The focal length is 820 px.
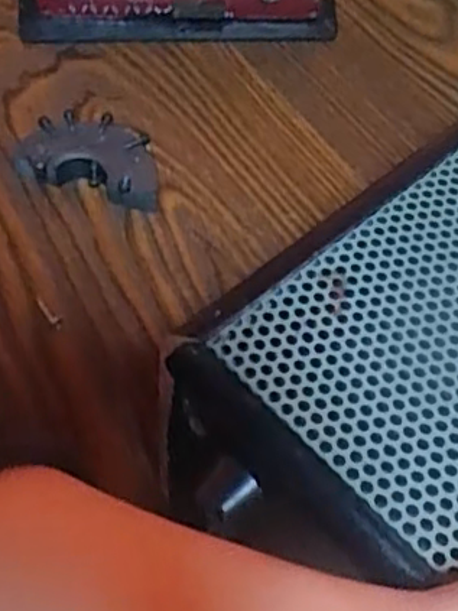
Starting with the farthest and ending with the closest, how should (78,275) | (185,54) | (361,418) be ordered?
(185,54)
(78,275)
(361,418)

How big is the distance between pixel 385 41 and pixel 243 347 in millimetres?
253

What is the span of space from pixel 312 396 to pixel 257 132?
19.9cm

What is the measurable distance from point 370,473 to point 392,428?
0.01 meters

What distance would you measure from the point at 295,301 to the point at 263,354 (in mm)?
17

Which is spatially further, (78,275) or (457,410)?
(78,275)

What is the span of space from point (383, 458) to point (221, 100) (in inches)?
8.97

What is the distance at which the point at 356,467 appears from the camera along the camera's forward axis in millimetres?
181

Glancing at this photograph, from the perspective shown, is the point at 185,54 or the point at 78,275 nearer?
the point at 78,275

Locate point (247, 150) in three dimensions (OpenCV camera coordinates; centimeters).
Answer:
(0.8, -6.8, 35.8)

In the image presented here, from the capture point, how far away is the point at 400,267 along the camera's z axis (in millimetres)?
211

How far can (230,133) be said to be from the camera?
0.36m

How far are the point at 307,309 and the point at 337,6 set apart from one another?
0.25 meters

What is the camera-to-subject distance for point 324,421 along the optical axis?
0.611 ft

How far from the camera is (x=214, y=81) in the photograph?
0.37 metres

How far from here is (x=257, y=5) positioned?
0.38 meters

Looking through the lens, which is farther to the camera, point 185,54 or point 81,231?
point 185,54

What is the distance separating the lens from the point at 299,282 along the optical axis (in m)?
0.20

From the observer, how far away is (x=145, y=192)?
333 millimetres

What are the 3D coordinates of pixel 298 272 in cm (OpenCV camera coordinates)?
(1.7, -0.8, 20.6)

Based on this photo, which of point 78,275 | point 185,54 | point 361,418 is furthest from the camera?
point 185,54

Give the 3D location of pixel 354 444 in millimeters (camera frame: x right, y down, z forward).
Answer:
(28, 31, 184)

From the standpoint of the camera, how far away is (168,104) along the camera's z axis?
36.8 cm
